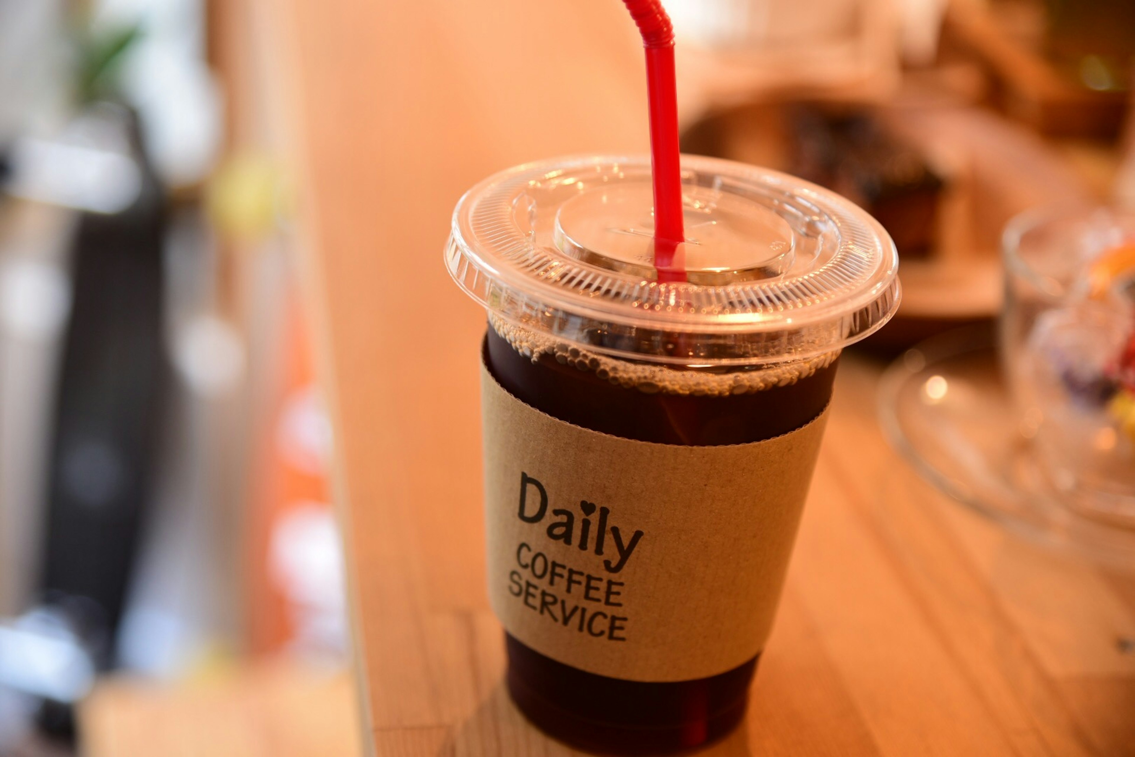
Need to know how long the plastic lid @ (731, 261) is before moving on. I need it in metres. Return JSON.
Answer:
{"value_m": 0.099}
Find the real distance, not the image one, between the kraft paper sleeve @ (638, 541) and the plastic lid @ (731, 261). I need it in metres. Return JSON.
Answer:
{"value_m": 0.066}
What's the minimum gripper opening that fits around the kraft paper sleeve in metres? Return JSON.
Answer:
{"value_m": 0.070}
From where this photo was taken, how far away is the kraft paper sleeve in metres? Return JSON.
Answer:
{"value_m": 0.362}
